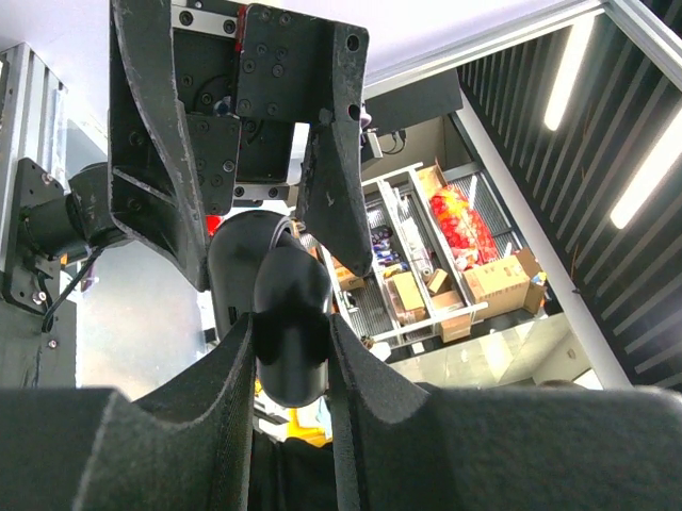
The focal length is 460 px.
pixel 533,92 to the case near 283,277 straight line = 174 inches
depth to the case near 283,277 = 5 inches
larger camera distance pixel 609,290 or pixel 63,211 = pixel 609,290
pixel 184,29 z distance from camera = 8 inches
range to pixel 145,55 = 7 inches
